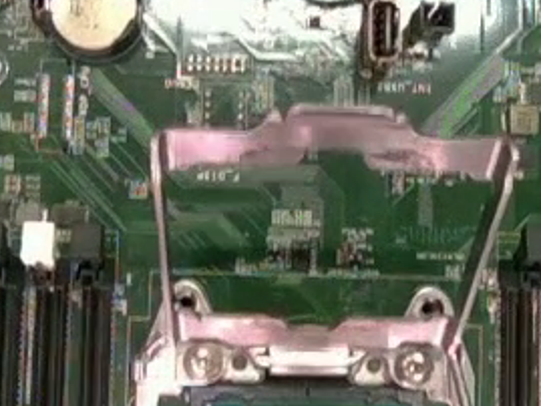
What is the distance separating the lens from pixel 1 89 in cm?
18.3

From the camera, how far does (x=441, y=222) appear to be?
0.18 metres

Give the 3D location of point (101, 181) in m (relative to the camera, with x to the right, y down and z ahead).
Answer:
(-0.038, -0.005, 0.182)

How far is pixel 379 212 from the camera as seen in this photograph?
0.18 metres

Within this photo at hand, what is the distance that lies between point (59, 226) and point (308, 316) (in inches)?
2.30

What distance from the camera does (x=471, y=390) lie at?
17.9cm

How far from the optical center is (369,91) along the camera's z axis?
0.19m

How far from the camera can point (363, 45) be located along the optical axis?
183mm

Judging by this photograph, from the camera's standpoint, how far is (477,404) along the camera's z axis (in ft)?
0.59

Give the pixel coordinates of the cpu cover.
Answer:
(334, 131)

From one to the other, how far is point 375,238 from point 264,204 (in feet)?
0.09

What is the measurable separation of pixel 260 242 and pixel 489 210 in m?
0.05

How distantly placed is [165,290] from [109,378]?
0.076ft

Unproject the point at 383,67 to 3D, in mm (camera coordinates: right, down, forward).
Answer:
(26, -31, 185)

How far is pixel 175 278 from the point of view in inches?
7.11
